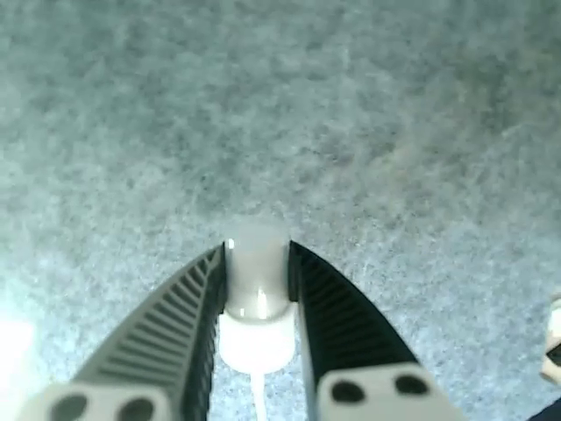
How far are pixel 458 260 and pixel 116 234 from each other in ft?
0.512

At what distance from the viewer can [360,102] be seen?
0.151 meters

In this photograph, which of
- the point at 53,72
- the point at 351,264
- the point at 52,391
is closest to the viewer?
the point at 52,391

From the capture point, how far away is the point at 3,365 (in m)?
0.179

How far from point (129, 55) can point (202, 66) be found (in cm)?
2.4

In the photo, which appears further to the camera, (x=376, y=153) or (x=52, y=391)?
(x=376, y=153)

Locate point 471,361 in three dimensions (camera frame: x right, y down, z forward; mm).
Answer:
(109, 85, 228)

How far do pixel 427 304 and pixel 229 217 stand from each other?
0.113 m

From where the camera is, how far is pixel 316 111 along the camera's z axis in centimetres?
15.0

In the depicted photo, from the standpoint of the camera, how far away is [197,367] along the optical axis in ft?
0.286

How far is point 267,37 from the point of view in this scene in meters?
0.137

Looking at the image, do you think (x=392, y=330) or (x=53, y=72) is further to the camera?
(x=53, y=72)

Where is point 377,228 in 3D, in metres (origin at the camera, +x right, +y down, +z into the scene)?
(0.043, 0.006, 0.176)

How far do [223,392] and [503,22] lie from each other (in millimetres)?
208

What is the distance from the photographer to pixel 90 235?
0.518 ft

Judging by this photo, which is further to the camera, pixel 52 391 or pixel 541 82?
pixel 541 82

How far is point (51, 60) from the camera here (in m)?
0.130

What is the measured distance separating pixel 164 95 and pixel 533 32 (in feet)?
0.459

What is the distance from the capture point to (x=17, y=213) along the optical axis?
15.0cm

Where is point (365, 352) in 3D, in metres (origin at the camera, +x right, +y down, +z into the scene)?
(0.019, 0.030, 0.088)

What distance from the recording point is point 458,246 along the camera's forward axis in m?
0.189

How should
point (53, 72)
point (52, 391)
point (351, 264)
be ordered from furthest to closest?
1. point (351, 264)
2. point (53, 72)
3. point (52, 391)

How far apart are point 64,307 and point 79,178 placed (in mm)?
61
